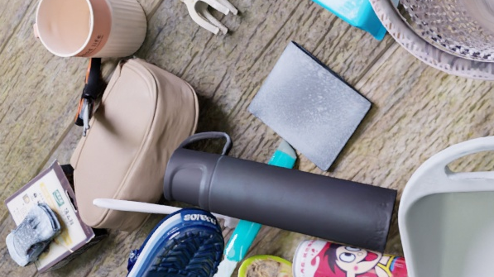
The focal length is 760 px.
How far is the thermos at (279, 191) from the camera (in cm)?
81.1
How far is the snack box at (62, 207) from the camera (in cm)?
100.1
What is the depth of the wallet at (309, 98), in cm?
84.2
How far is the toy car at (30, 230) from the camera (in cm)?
98.0
